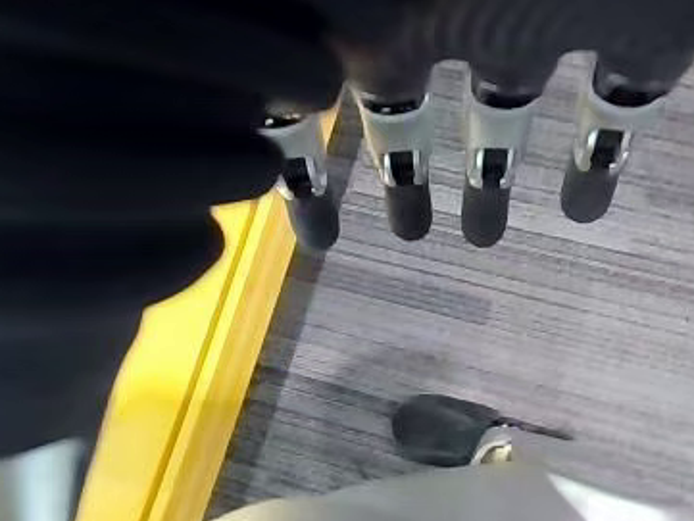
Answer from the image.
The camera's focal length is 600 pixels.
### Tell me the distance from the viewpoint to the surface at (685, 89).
62.4 centimetres

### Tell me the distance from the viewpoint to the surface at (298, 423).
59.8 centimetres

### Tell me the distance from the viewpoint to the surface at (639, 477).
51.8 centimetres

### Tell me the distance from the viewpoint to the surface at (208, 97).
6.8 centimetres

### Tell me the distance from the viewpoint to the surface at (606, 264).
58.4 centimetres

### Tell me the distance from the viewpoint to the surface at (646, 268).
57.5 centimetres

